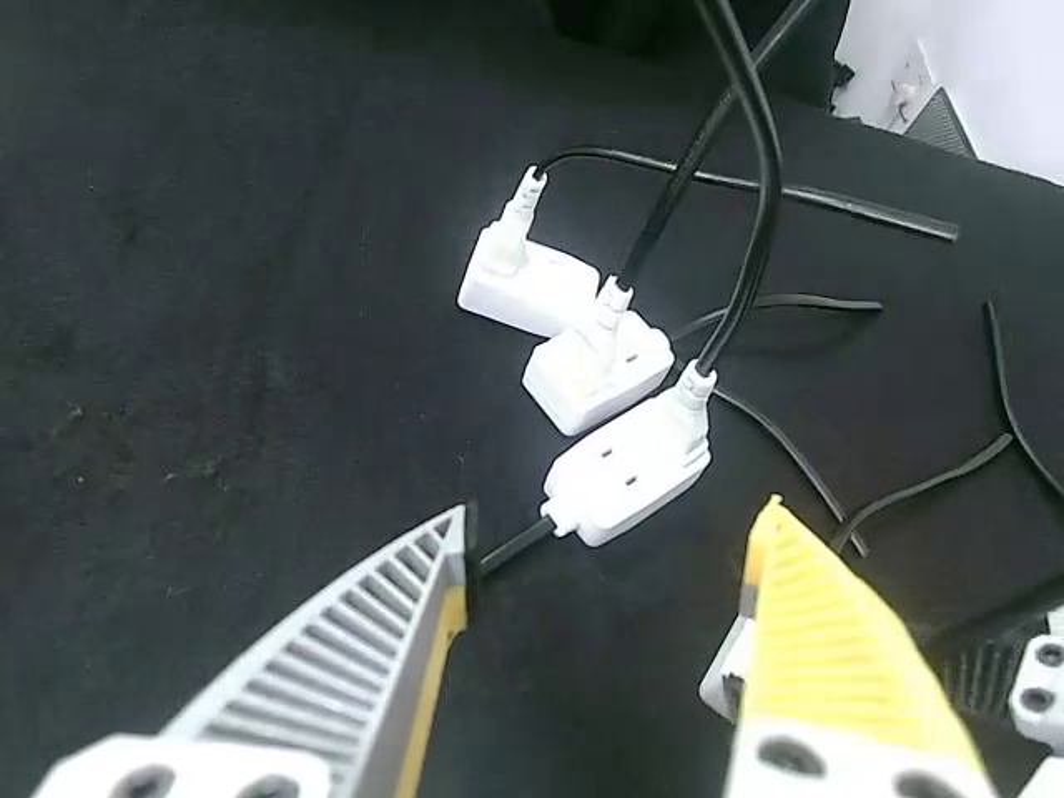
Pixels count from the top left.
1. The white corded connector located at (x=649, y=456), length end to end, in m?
about 0.057 m
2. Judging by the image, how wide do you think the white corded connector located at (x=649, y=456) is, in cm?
about 3.1 cm
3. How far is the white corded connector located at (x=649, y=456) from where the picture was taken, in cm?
about 23.5 cm
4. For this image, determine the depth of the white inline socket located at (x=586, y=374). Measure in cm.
about 25.0 cm
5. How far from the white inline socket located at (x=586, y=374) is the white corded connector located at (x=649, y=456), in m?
about 0.035 m
